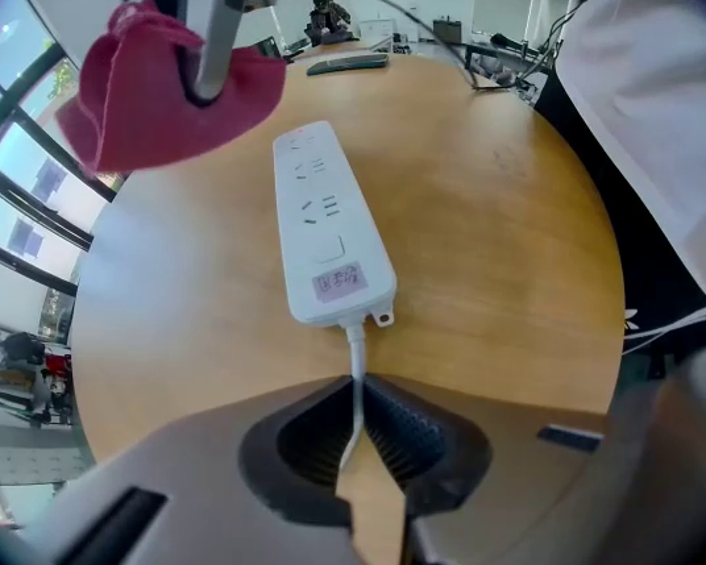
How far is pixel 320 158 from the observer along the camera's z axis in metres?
0.13

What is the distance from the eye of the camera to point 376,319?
0.354ft

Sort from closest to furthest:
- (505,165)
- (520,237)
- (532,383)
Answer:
(532,383), (520,237), (505,165)

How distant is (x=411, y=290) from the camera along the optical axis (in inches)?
4.52

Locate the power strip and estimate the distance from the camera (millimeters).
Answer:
[322,231], 103 millimeters

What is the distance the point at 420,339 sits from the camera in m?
0.10

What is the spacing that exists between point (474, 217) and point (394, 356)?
4.24 inches

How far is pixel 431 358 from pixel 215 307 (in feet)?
0.50

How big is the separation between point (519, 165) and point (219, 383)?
299 millimetres

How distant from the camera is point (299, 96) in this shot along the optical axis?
24.5 cm

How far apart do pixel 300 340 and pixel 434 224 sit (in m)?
0.11

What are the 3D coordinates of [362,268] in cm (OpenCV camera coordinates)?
(0.5, -0.7, 9.3)

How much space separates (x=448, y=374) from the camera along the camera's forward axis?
0.314 ft

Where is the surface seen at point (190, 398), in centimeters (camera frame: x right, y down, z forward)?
(-12.3, 8.8, 11.5)

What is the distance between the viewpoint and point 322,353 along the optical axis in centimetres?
11.1

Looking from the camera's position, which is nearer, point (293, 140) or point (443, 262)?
point (443, 262)

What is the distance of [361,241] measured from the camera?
9.7 centimetres

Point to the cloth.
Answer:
[161, 106]

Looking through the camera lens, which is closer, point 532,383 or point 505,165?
point 532,383
